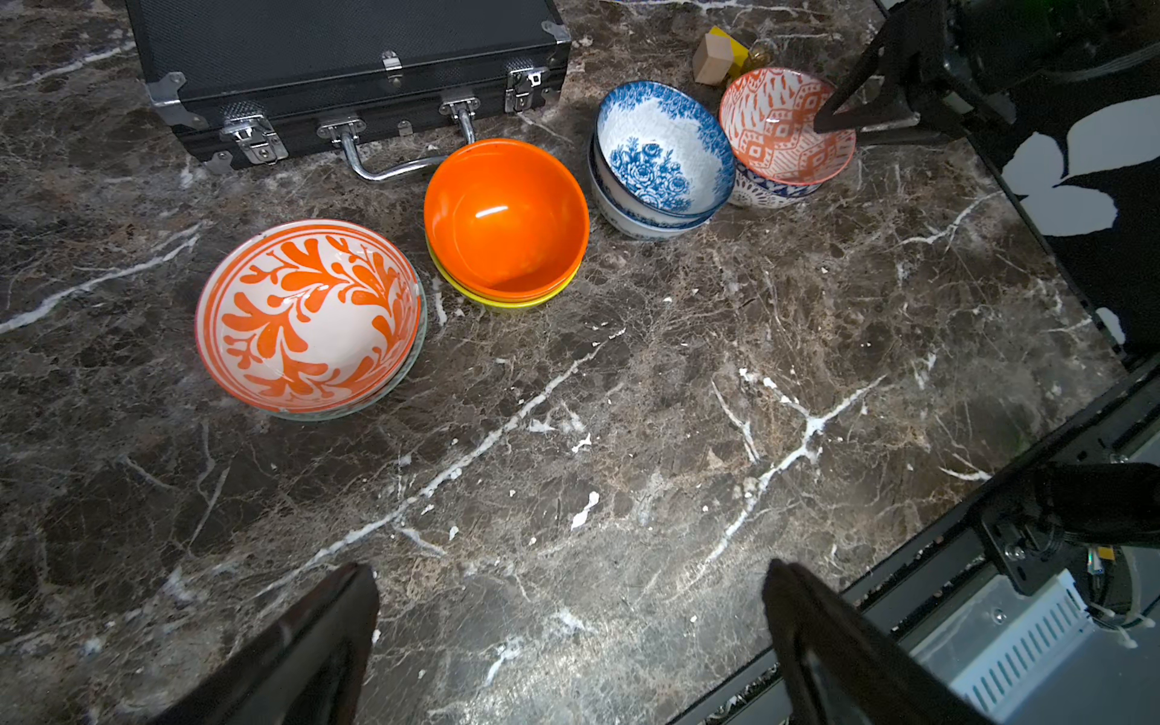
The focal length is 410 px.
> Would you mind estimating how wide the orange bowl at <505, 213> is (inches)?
Maybe 4 inches.
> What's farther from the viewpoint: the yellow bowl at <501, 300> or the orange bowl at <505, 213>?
The orange bowl is more distant.
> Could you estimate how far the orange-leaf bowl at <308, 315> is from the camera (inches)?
Maybe 11 inches.
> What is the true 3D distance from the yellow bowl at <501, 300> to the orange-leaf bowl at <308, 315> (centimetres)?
About 13 centimetres, straight-line.
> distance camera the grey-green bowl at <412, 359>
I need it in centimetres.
The depth is 24 centimetres.
